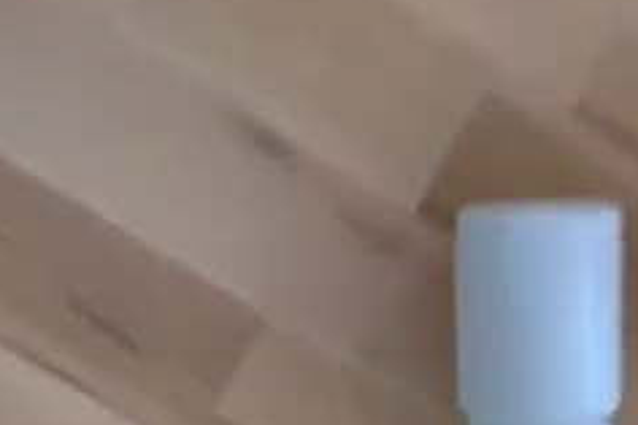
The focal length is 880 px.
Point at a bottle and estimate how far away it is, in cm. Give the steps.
Pixel: (539, 247)
Opposite edges: (458, 354), (620, 354)
Size in pixels = 620 - 458 = 162 px
True size ≈ 3.8 cm
Depth = focal length × true size / size in pixels = 880 × 3.8 / 162 = 20.6 cm
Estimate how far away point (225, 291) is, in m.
0.236
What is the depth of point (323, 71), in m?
0.231
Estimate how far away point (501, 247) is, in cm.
20.2
